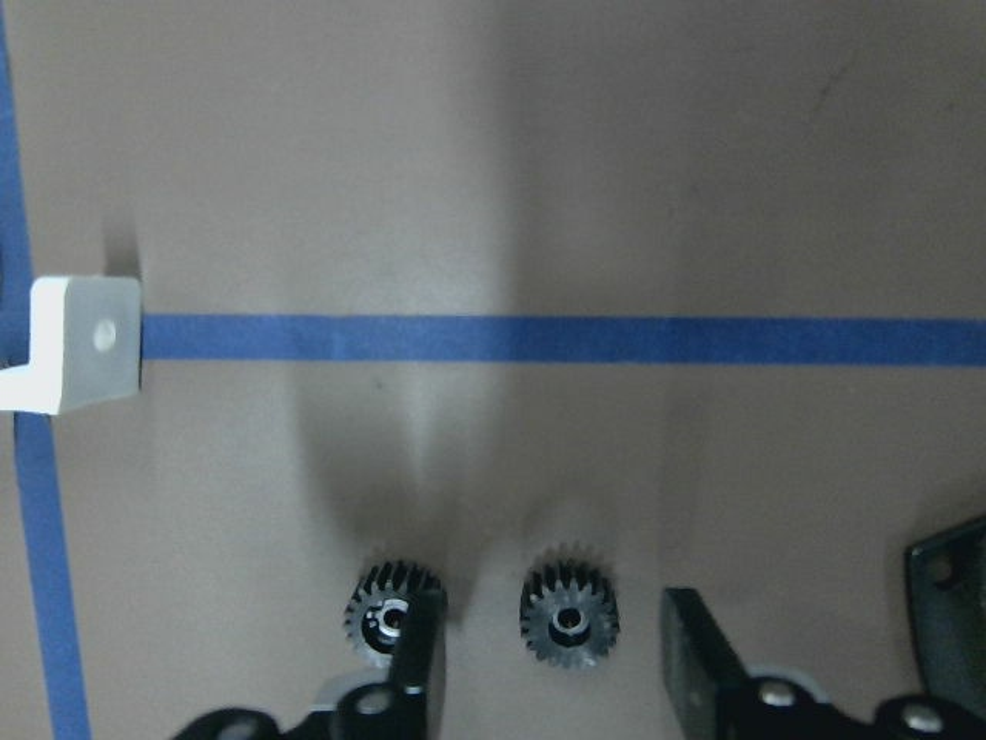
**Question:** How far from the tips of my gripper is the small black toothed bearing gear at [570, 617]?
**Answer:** Around 0.2 inches to the small black toothed bearing gear at [570, 617].

